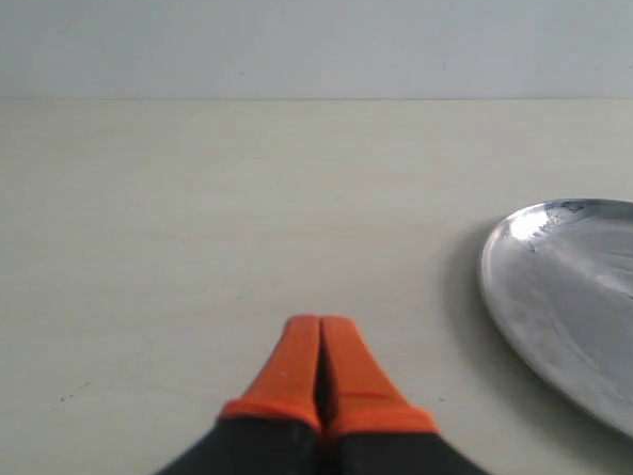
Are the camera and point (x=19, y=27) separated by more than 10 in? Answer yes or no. Yes
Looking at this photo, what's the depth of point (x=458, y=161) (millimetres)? 540 mm
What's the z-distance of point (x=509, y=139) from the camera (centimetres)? 58.6 cm
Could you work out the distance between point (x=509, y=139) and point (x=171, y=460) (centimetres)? 48.0 cm
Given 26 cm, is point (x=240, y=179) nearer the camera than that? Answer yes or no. No
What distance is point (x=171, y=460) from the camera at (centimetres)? 27.7 cm
